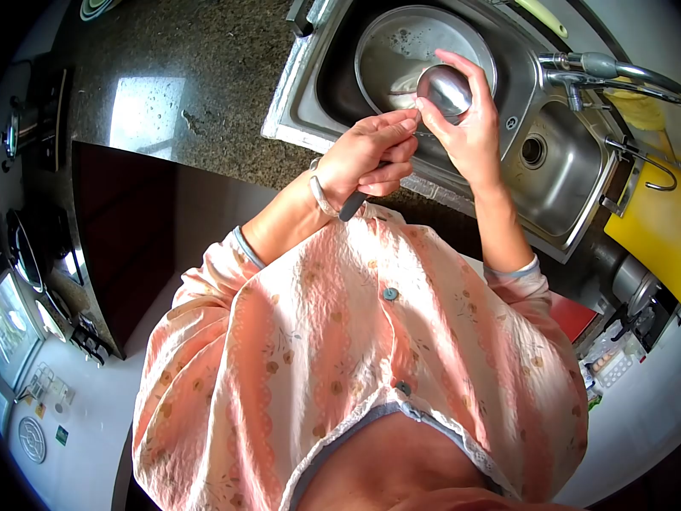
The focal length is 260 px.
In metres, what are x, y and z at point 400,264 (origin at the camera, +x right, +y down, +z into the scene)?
(0.057, 0.009, 0.246)

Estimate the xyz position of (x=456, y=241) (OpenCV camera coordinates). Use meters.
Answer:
(0.253, -0.032, 0.532)

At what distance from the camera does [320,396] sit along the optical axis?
0.503 ft

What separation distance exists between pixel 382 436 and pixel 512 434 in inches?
3.95

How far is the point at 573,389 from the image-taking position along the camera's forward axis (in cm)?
13.0

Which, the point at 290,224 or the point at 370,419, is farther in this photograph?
the point at 290,224

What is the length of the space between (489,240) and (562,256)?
510 mm

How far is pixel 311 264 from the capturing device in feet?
0.808

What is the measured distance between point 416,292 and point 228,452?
197 millimetres

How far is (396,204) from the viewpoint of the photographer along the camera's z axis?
18.88 inches

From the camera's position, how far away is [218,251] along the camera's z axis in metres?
0.273

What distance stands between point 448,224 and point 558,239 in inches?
14.17

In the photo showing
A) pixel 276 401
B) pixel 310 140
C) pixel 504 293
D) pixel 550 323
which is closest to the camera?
pixel 276 401

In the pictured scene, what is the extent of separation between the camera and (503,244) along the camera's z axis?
0.269 m

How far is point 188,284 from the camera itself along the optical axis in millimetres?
269

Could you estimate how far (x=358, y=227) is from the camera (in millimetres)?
279

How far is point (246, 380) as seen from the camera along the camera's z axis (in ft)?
0.495

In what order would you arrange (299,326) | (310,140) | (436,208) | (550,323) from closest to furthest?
1. (299,326)
2. (550,323)
3. (310,140)
4. (436,208)

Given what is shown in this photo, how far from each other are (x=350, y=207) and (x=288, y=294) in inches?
4.20

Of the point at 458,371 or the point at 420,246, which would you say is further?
the point at 420,246

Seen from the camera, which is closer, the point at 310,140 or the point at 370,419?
the point at 370,419

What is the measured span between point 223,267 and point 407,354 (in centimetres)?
20.9

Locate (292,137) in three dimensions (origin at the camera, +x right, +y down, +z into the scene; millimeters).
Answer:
(-87, -204, 415)
